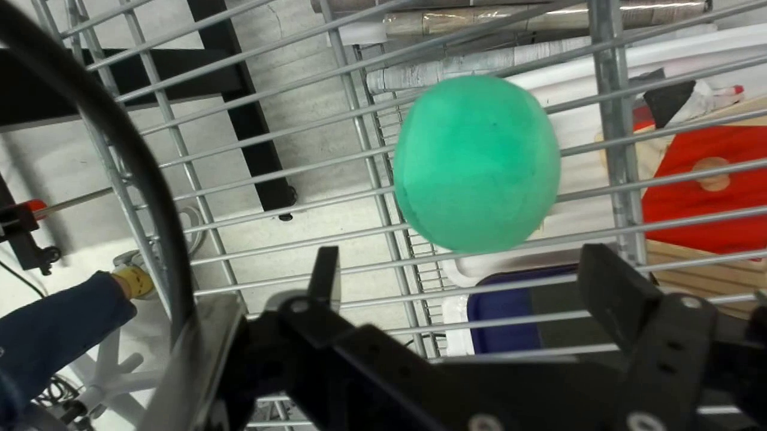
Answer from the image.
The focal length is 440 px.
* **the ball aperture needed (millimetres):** 62
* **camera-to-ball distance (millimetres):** 154
